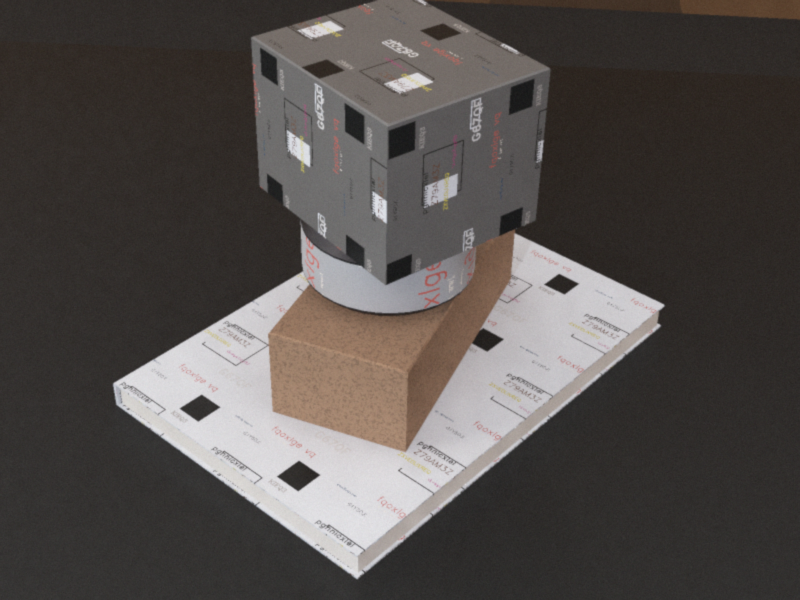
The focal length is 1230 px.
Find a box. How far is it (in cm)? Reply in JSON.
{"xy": [399, 132], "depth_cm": 49.9}
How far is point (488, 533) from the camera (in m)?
0.559
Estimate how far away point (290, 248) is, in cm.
74.0
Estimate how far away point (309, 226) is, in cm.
58.1
